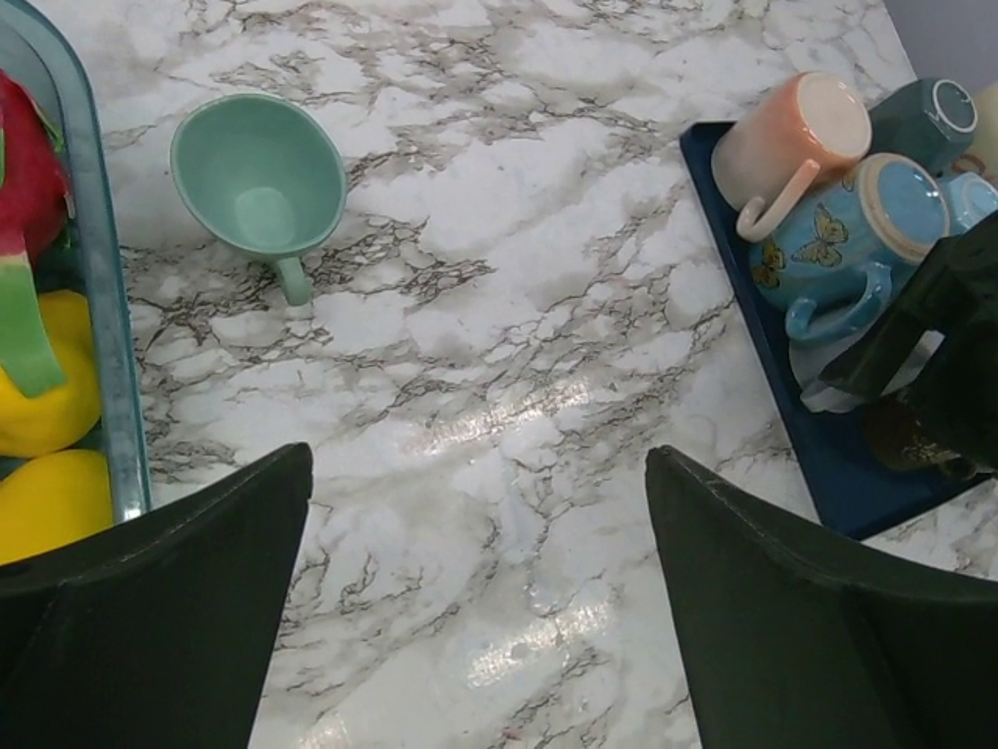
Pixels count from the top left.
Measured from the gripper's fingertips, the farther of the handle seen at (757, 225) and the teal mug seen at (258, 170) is the handle.
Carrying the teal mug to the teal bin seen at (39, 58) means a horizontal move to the left in the frame.
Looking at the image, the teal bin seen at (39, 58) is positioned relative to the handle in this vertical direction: up.
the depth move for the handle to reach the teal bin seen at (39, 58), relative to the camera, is closer
